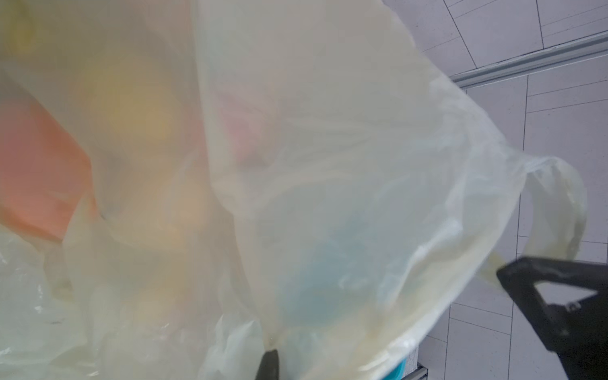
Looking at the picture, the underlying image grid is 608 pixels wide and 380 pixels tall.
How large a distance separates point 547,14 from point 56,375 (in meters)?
0.907

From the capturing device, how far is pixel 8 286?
6.30 inches

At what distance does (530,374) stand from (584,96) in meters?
0.606

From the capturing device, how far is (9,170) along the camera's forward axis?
0.549ft

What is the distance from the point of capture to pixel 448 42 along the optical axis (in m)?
0.672

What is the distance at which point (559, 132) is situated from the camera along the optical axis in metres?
0.705

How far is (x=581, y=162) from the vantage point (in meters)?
0.672

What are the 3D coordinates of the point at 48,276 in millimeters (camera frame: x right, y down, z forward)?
(-187, 59, 175)

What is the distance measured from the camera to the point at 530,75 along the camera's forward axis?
0.759 meters

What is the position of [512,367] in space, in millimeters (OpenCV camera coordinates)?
(495, 398, 671)

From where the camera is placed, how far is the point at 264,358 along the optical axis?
76mm

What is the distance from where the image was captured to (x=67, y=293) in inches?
7.15

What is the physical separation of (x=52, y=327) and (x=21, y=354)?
0.022 metres

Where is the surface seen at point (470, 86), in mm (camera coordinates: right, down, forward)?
(450, -262, 802)

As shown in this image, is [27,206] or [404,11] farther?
[404,11]

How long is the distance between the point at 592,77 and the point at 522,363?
631mm

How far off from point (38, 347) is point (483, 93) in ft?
3.308

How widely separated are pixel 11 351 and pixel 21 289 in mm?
41

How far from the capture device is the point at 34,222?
17.4cm
